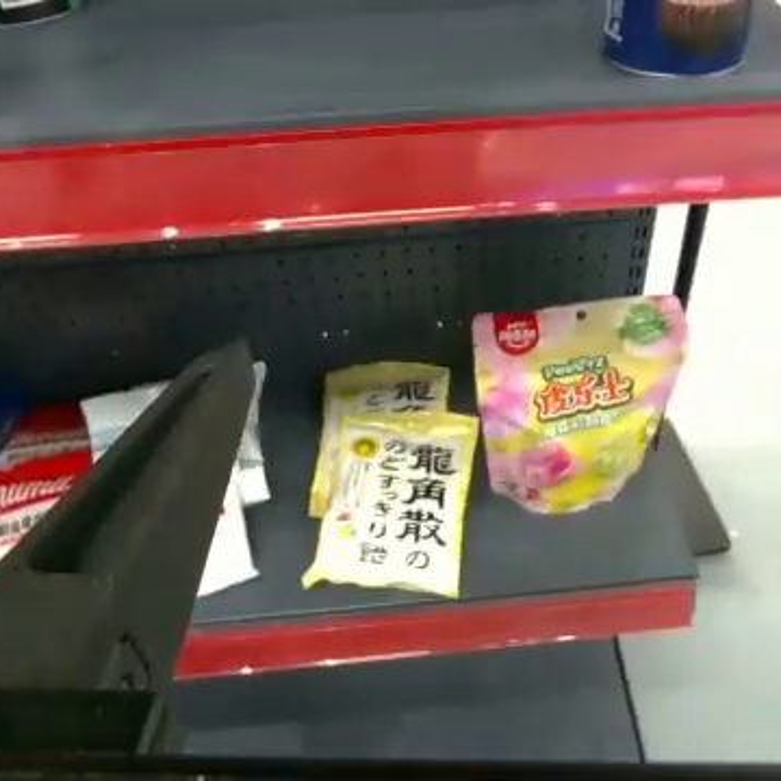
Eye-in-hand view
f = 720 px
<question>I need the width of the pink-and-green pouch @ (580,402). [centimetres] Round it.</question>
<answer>About 16cm.</answer>
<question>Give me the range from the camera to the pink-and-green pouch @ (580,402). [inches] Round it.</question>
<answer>About 23in.</answer>
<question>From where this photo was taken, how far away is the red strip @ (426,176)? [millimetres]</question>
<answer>About 301mm.</answer>
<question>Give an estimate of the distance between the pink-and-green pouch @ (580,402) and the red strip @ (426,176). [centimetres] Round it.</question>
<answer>About 32cm.</answer>
